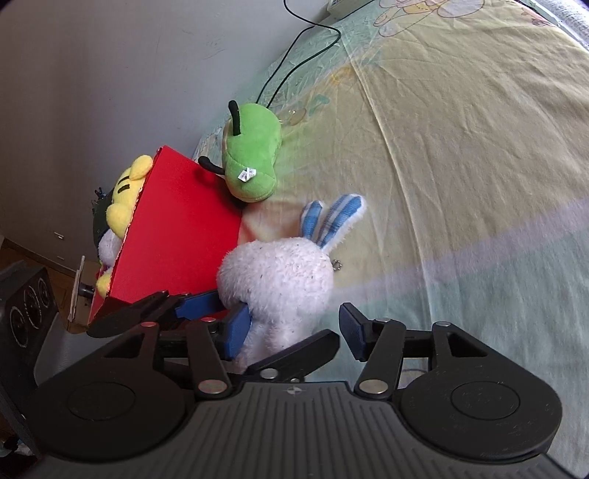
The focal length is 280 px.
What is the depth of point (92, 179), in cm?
93.8
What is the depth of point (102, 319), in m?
0.15
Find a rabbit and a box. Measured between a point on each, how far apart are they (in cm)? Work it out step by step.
Rabbit: pixel (283, 278), depth ≈ 13.5 cm
Box: pixel (183, 228), depth ≈ 27.6 cm
Offset in the image plane ≈ 11.8 cm
Depth offset = 27.6 − 13.5 = 14.1 cm
Total distance = √(offset in the image plane² + depth offset²) = √(11.8² + 14.1²) = 18.4 cm
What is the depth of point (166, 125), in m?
0.74
